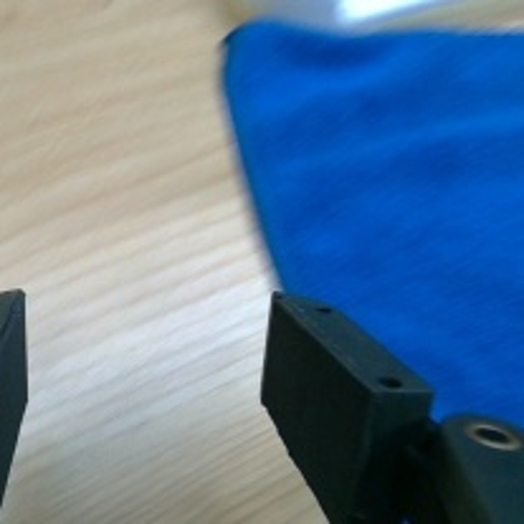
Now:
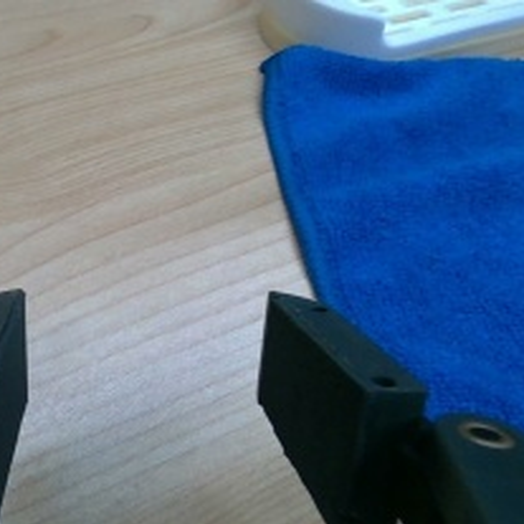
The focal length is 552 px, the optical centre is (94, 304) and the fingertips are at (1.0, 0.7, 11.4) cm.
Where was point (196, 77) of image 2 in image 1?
[155, 52]
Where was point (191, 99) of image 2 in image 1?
[150, 75]
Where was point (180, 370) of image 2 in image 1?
[153, 354]
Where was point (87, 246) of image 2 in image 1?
[45, 224]
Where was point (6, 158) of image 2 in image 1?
out of view
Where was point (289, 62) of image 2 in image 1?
[248, 38]
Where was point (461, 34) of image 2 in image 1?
[422, 3]
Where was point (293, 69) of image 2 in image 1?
[253, 43]
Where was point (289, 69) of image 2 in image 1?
[249, 43]
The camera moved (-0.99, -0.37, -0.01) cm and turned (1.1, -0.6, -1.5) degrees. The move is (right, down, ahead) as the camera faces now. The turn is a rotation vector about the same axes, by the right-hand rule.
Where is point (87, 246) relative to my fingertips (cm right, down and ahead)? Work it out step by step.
In image 1: (45, 224)
Lens distortion: small
Corrected for the turn = (45, 224) rotated by (-1.1, 0.6, 1.5) degrees = (53, 234)
Parallax in x = 53 - 87 = -34 px
Pixels from centre = 53 - 94 = -41 px
Depth = (focal length * move right - pixels from centre * move ahead) / parallax = (552 * (-0.99) - (-41) * (-0.01)) / (-34) = (-546.48 - 0.41) / (-34) = -546.89 / (-34) = 16.1 cm
Right of the camera = (x - centre x) * depth / focal length = (87 - 94) * 16.1 / 552 = -0.2 cm
Down from the camera = (y - centre y) * depth / focal length = (246 - 304) * 16.1 / 552 = -1.7 cm
Offset = (right, down, depth) - fingertips = (-0.2, -1.7, 16.1) - (1.0, 0.7, 11.4) = (-1.2, -2.4, 4.7) cm
Would the fingertips close on that exact spot? no
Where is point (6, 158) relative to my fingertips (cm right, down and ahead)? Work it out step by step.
In image 1: out of view, so can't triangulate
Depth ~ 17.8 cm
Right of the camera = (x - centre x) * depth / focal length = (6 - 94) * 17.8 / 552 = -2.8 cm
Down from the camera = (y - centre y) * depth / focal length = (158 - 304) * 17.8 / 552 = -4.7 cm
Offset = (right, down, depth) - fingertips = (-2.8, -4.7, 17.8) - (1.0, 0.7, 11.4) = (-3.8, -5.4, 6.4) cm
Would the fingertips close on that exact spot? no
